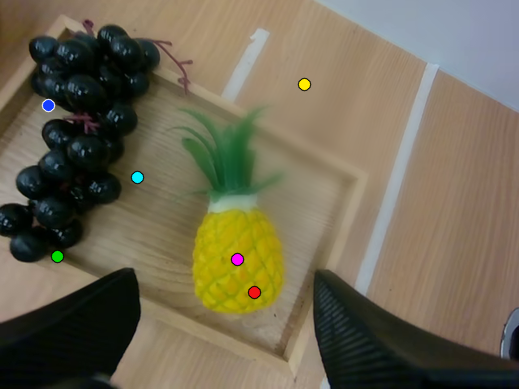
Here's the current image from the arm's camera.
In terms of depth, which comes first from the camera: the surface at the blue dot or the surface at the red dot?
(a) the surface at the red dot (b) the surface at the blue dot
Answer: a
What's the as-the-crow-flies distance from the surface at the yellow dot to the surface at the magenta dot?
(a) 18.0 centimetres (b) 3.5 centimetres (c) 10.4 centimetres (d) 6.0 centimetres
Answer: a
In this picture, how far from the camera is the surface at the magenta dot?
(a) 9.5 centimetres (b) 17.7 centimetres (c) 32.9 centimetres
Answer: b
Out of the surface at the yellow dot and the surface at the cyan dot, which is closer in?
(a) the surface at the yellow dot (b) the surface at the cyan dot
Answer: b
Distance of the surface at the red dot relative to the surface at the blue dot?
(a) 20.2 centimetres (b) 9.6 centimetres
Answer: a
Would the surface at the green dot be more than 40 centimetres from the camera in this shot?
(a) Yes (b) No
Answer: b
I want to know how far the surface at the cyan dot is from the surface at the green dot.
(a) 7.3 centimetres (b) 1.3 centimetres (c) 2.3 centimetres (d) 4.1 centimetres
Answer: a
